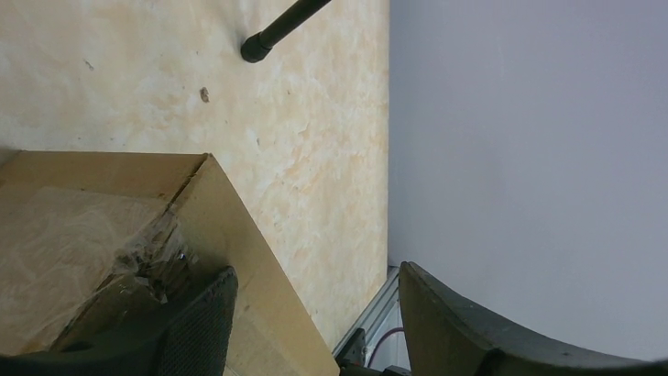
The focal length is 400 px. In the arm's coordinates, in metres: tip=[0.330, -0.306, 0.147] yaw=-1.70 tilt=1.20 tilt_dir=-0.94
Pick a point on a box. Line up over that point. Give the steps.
Box: at (33, 245)
Spot straight below the gripper: (260, 262)
Gap right in the image ~ -0.064 m
Gap up in the image ~ 0.015 m
Image right, in the arm's axes = (cos(yaw), sin(yaw)) = (cos(-1.70), sin(-1.70)) = (-0.129, -0.992)
Image up, in the arm's axes = (-sin(yaw), cos(yaw)) = (0.992, -0.129)
Move = gap right * image right + gap up * image up = -0.064 * (-0.129, -0.992) + 0.015 * (0.992, -0.129) = (0.023, 0.062) m
Goal = tip + move = (0.330, -0.306) + (0.023, 0.062) = (0.353, -0.244) m
Length of the move = sqrt(0.023**2 + 0.062**2) = 0.066 m
Lined up already (within 0.02 m)? 0.066 >= 0.02, so no
